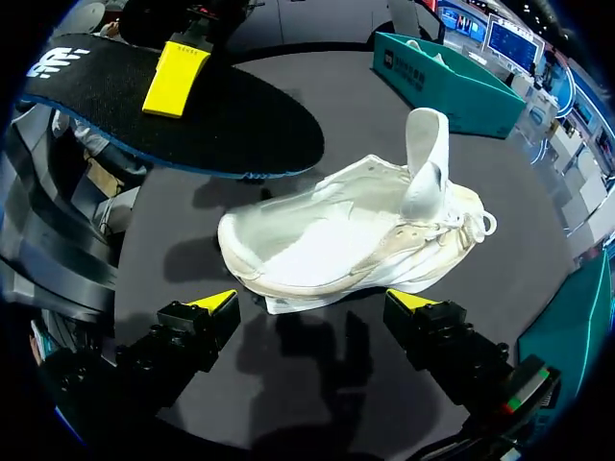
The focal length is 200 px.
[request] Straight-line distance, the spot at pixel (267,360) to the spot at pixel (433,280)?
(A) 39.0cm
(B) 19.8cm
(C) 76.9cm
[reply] B
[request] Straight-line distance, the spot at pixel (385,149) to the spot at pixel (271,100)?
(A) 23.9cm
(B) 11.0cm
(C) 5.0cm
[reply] A
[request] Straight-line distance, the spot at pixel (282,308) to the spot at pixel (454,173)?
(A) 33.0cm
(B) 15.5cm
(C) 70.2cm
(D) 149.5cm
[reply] A
